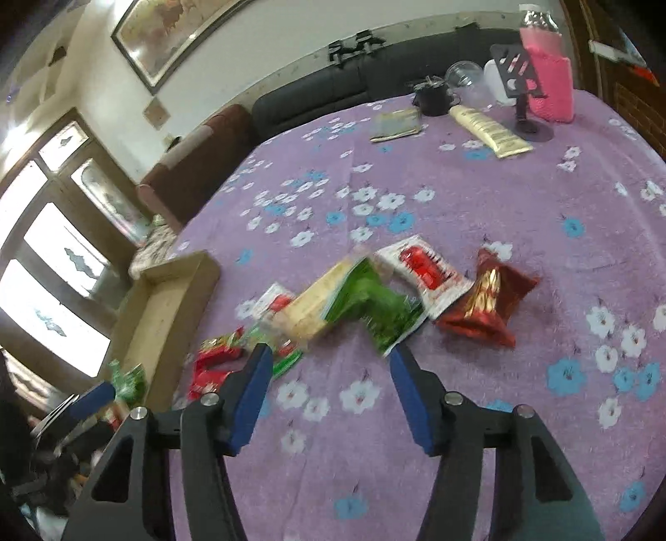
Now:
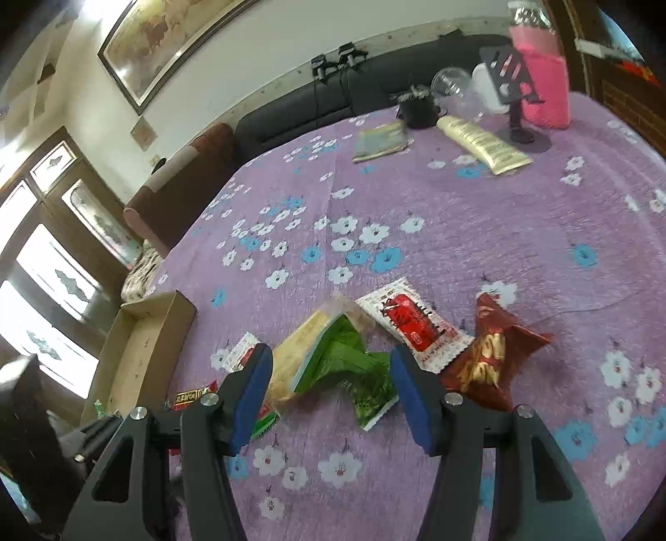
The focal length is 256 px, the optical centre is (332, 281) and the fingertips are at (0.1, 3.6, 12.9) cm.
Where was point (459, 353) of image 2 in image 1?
[463, 294]
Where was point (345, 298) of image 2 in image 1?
[366, 251]
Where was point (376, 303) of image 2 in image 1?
[394, 252]
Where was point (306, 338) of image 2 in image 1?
[332, 282]
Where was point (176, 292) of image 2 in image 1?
[204, 252]
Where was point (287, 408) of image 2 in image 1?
[312, 344]
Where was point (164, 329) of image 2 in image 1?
[191, 287]
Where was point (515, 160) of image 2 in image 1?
[518, 146]
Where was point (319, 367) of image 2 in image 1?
[345, 300]
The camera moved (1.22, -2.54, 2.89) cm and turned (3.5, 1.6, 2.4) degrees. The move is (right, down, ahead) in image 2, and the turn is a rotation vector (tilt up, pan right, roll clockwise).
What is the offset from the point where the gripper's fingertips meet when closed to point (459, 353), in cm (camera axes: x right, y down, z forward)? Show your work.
Same point in image 1: (463, 294)
Lens distortion: too large to triangulate
Depth: about 12.2 cm
Right of the camera: about 6.9 cm
Down from the camera: about 3.9 cm
From the fingertips = (right, down, depth) - fingertips = (6.9, 3.9, 12.2) - (0.1, 3.6, 12.9) = (6.8, 0.3, -0.7) cm
Between the fingers? no
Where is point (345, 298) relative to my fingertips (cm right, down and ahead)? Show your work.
Same point in image 1: (366, 251)
Lens distortion: small
With the camera's turn undone = (366, 251) rotated by (-3.5, -1.6, -2.4) degrees = (358, 266)
Parallax in y = 266 - 298 = -32 px
Pixels from centre = 266 - 281 = -15 px
Depth = (focal length * move down - pixels from centre * move ahead) / parallax = (256 * (-2.54) - (-15) * 2.89) / (-32) = (-650.24 - (-43.35)) / (-32) = -606.89 / (-32) = 19.0 cm
Right of the camera = (x - centre x) * depth / focal length = (345 - 332) * 19.0 / 256 = 1.0 cm
Down from the camera = (y - centre y) * depth / focal length = (298 - 281) * 19.0 / 256 = 1.3 cm
From the fingertips = (right, down, depth) - fingertips = (1.0, 1.3, 19.0) - (0.1, 3.6, 12.9) = (0.9, -2.3, 6.1) cm
Between the fingers? no
